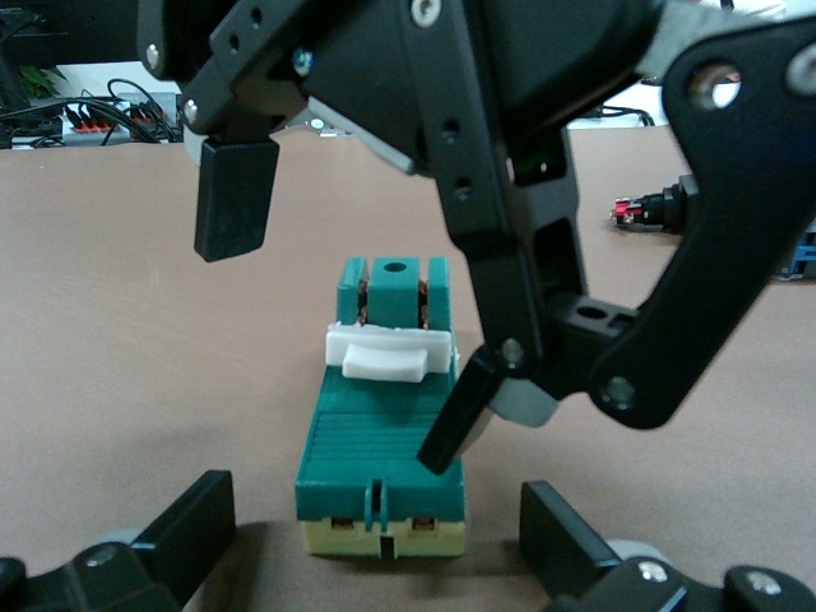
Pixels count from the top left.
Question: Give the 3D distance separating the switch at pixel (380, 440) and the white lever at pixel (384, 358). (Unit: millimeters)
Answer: 23

